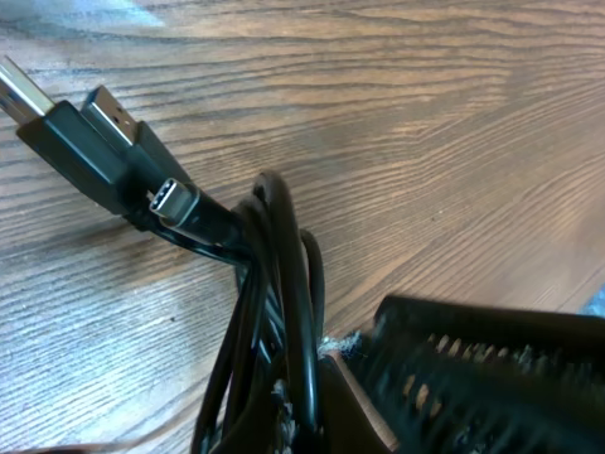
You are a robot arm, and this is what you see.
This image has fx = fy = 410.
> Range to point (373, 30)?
roughly 22.6 centimeters
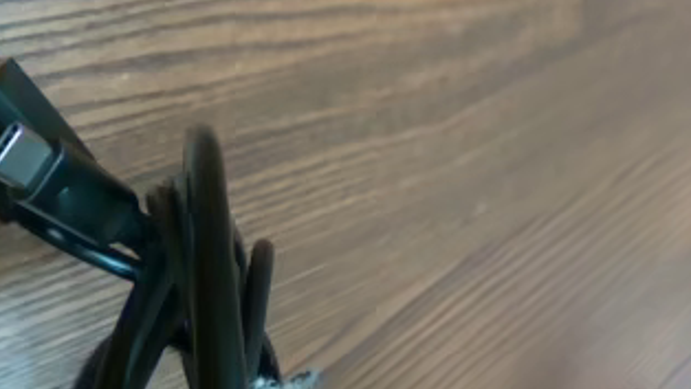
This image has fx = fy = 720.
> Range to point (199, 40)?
roughly 21.1 centimeters
